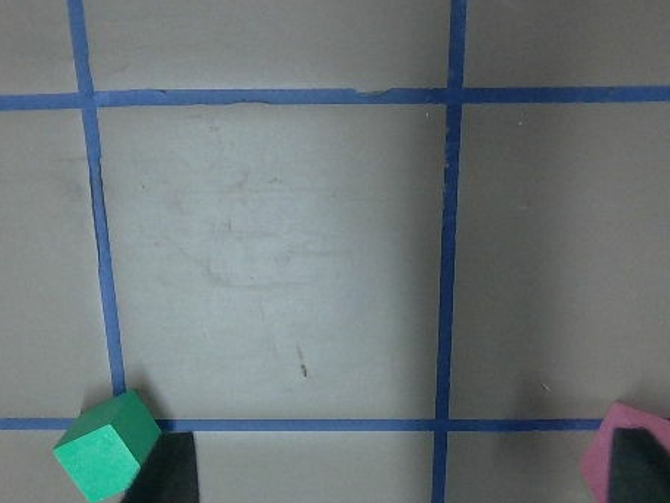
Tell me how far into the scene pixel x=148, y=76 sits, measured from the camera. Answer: It's roughly 44.8 cm from the lens.
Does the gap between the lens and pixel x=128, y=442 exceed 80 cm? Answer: no
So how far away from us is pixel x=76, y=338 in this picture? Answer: I'd say 49.9 cm.
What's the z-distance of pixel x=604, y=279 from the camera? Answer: It's roughly 47.3 cm from the lens.
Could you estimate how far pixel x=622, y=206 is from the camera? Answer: Roughly 45.9 cm.
